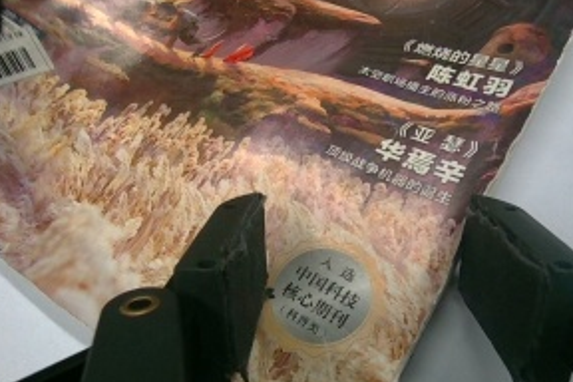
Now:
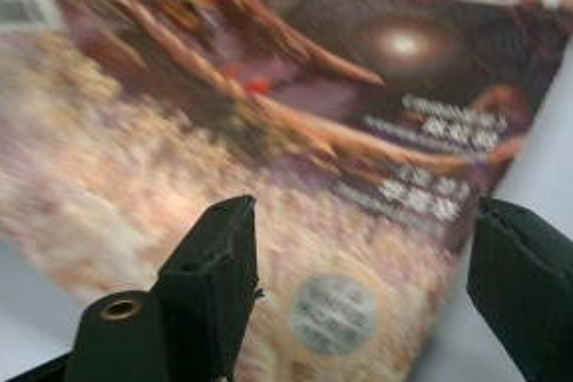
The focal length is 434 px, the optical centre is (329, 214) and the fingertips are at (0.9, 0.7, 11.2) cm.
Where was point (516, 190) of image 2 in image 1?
[531, 145]
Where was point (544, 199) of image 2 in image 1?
[562, 156]
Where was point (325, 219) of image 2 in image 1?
[314, 188]
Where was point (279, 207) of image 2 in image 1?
[263, 178]
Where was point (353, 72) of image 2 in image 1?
[346, 16]
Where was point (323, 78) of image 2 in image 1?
[312, 29]
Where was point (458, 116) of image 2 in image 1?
[467, 61]
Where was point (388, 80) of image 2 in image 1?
[387, 20]
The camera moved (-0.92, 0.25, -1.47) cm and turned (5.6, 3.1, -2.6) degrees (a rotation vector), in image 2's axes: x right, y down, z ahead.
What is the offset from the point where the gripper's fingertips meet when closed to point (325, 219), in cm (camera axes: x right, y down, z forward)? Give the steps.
Same point in image 1: (314, 188)
Lens distortion: small
Corrected for the turn = (314, 188) rotated by (-5.6, -3.1, 2.6) degrees = (291, 229)
Shift in x = 291 − 325 = -34 px
Pixels from centre = 291 − 329 = -38 px
Depth = (focal length × move right − pixels from centre × move ahead) ÷ shift = (434 × (-0.92) − (-38) × (-1.47)) ÷ (-34) = (-399.28 − 55.86) ÷ (-34) = -455.14 ÷ (-34) = 13.4 cm
Right of the camera = (x − centre x) × depth ÷ focal length = (325 − 329) × 13.4 ÷ 434 = -0.1 cm
Down from the camera = (y − centre y) × depth ÷ focal length = (219 − 214) × 13.4 ÷ 434 = 0.2 cm
From the fingertips = (right, down, depth) − fingertips = (-0.1, 0.2, 13.4) − (0.9, 0.7, 11.2) = (-1.0, -0.5, 2.2) cm
Is that point where the fingertips would close? no
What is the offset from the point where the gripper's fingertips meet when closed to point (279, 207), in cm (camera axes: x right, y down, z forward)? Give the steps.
Same point in image 1: (263, 178)
Lens distortion: small
Corrected for the turn = (263, 178) rotated by (-5.6, -3.1, 2.6) degrees = (240, 217)
Shift in x = 240 − 279 = -39 px
Pixels from centre = 240 − 329 = -89 px
Depth = (focal length × move right − pixels from centre × move ahead) ÷ shift = (434 × (-0.92) − (-89) × (-1.47)) ÷ (-39) = (-399.28 − 130.83) ÷ (-39) = -530.11 ÷ (-39) = 13.6 cm
Right of the camera = (x − centre x) × depth ÷ focal length = (279 − 329) × 13.6 ÷ 434 = -1.6 cm
Down from the camera = (y − centre y) × depth ÷ focal length = (207 − 214) × 13.6 ÷ 434 = -0.2 cm
From the fingertips = (right, down, depth) − fingertips = (-1.6, -0.2, 13.6) − (0.9, 0.7, 11.2) = (-2.5, -0.9, 2.4) cm
Is that point where the fingertips would close? no
